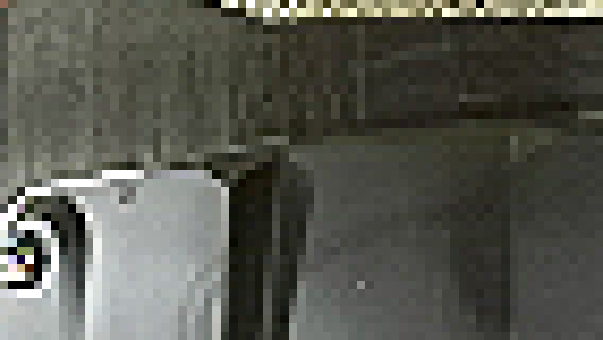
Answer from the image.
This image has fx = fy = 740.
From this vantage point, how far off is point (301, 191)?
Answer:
0.516 m
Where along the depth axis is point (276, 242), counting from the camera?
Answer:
0.518 m
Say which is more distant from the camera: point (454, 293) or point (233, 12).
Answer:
point (233, 12)
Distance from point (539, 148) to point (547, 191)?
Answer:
0.026 m
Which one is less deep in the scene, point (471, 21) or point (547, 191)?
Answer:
point (547, 191)
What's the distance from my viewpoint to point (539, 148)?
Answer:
0.408 m
